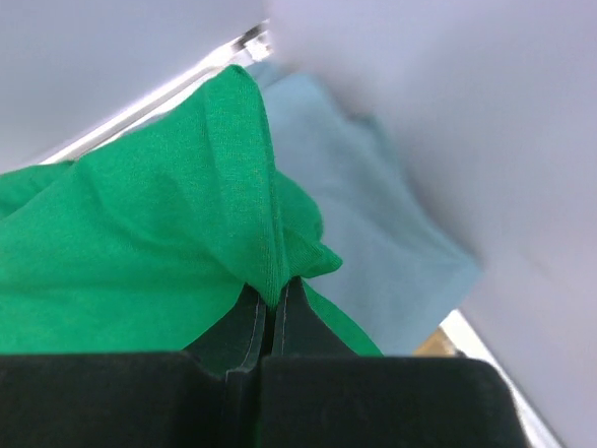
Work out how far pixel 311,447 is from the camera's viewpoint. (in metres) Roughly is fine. around 0.03 m
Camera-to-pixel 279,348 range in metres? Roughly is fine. around 0.08 m
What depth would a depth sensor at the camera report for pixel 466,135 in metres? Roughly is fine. around 0.22 m
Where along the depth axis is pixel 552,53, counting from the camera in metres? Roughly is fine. around 0.16 m
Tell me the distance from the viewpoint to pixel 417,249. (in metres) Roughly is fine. around 0.29 m
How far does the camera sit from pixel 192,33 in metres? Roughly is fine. around 0.28 m
